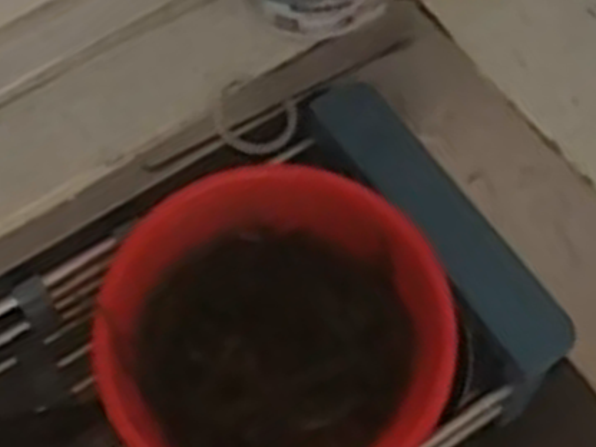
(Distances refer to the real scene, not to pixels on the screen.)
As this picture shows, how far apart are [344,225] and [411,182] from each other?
4.5cm

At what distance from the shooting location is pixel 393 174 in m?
0.626

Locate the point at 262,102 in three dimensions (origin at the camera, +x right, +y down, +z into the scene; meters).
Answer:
(-0.020, -0.069, 0.640)

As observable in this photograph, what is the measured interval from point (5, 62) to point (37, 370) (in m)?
0.176

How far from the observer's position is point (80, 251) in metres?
0.605

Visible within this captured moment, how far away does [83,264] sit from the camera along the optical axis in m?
0.609

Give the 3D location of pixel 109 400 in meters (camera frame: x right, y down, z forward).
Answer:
(-0.091, 0.086, 0.548)

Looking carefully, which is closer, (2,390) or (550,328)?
(550,328)

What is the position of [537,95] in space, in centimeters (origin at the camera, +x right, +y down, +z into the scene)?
(13.8, -7.4, 65.1)

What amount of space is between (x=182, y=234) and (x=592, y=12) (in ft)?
0.897

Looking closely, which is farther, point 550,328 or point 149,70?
point 149,70

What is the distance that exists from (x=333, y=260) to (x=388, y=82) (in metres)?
0.108

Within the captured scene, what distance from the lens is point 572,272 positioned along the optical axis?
59.1 centimetres

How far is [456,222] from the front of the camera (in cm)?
60.8

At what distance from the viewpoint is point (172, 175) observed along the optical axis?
2.034ft

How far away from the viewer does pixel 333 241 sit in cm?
62.9

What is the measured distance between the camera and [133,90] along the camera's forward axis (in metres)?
0.642

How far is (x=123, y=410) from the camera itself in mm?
549

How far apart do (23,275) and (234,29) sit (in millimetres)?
191

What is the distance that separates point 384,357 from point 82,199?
0.606ft

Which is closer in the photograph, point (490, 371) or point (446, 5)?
point (490, 371)
